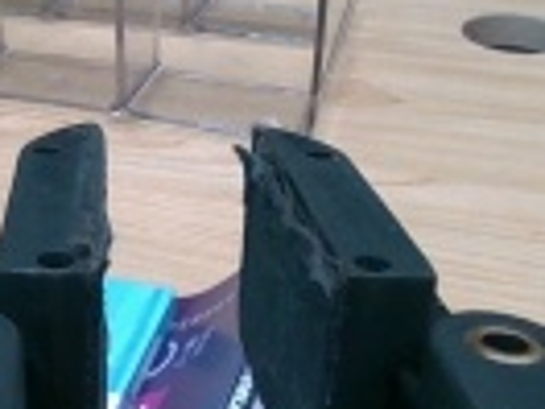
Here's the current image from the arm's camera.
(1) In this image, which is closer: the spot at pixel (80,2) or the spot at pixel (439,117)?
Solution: the spot at pixel (439,117)
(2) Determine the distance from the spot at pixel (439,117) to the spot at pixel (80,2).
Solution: 21.3 cm
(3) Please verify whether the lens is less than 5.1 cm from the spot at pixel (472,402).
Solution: no
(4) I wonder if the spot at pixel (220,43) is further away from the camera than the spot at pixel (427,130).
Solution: yes
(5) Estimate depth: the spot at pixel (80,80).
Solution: 40.8 cm
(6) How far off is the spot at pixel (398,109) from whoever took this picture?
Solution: 39.8 cm
